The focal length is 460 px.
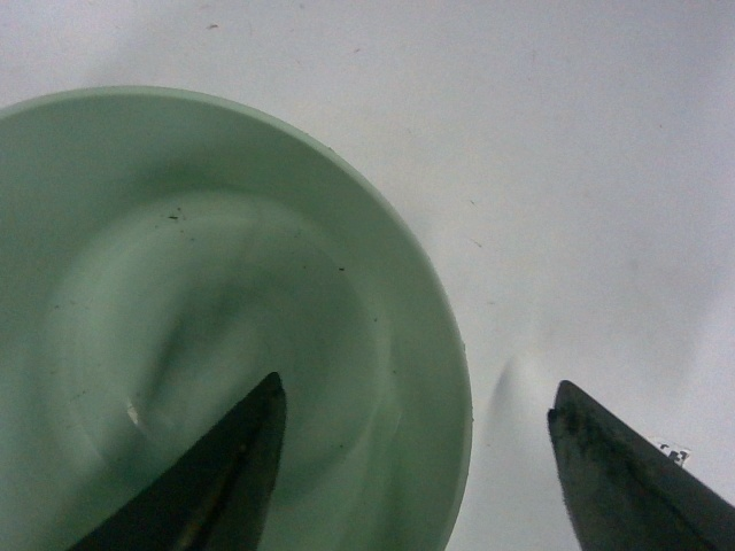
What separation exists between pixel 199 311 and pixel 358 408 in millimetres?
51

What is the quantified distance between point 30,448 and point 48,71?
101 mm

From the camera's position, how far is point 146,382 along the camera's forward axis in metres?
0.129

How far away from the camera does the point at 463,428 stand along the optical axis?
0.092 meters

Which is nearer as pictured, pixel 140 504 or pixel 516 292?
pixel 140 504

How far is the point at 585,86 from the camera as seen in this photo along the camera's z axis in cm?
12.6

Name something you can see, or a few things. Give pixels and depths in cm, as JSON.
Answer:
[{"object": "green bowl", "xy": [217, 286], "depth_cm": 12.7}]

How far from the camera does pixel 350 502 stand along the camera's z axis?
12.4 centimetres

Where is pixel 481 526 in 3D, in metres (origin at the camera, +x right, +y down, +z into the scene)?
(0.029, 0.067, 0.129)

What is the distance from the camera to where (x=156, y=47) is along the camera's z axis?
12.6cm

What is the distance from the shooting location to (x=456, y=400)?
96 mm

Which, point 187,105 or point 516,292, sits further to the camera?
point 516,292

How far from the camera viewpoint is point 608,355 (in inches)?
5.02

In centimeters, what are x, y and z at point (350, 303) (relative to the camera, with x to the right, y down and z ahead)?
(-0.7, 0.4, 12.3)

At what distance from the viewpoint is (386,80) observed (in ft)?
0.417

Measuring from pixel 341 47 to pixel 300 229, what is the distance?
2.05 inches

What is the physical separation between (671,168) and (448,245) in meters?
0.064

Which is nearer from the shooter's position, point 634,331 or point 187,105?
point 187,105
